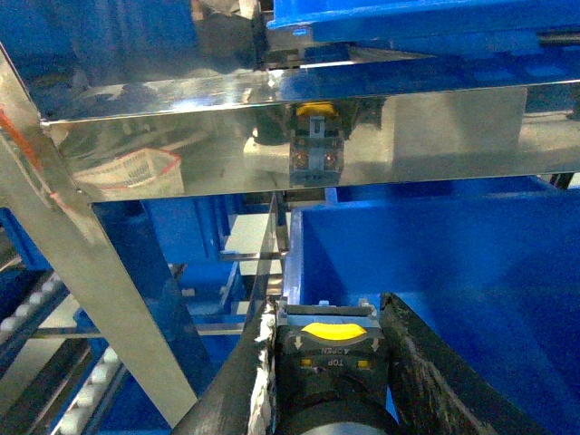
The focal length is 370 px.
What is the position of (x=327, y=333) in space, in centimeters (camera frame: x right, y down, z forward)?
(0.7, 2.6, 8.8)

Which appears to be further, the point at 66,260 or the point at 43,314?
the point at 43,314

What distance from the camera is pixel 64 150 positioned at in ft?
0.487

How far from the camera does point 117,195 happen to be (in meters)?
0.184

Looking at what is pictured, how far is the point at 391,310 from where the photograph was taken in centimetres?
8.6

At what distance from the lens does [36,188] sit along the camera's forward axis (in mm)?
159

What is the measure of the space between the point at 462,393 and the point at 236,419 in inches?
1.54

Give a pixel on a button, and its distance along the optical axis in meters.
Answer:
(333,330), 0.089 meters

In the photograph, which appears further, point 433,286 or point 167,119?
point 433,286

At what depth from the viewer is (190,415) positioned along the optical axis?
61mm

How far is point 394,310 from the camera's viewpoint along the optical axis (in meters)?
0.084

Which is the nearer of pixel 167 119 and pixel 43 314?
pixel 167 119

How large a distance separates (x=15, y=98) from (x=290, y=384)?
0.173 meters

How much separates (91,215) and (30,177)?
0.029 meters

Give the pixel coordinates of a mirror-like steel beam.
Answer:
(273, 119)

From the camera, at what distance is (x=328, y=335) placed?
3.43 inches

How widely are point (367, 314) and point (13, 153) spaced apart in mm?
194

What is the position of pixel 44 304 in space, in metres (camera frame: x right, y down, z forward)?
(-0.524, 0.164, 0.747)

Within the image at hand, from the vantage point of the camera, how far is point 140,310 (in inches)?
8.05
